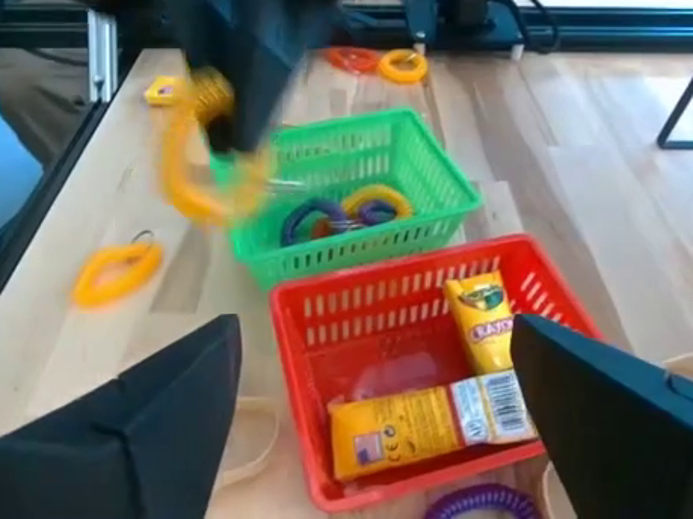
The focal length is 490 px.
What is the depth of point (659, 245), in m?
0.351
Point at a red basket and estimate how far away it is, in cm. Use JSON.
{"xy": [369, 343], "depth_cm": 29.3}
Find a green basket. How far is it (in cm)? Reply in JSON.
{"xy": [346, 154], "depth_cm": 37.0}
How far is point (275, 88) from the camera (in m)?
0.167
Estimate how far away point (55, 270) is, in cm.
33.2
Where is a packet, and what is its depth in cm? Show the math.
Position in the image: (399, 429)
Endpoints: (420, 391), (435, 455)
Span in the image = √((435 − 420)² + (455 − 391)²) = 66 px
Physical span ≈ 3.0 cm
Distance from the camera = focal length × physical span ÷ span in the image = 490 × 3.0 ÷ 66 = 22.3 cm
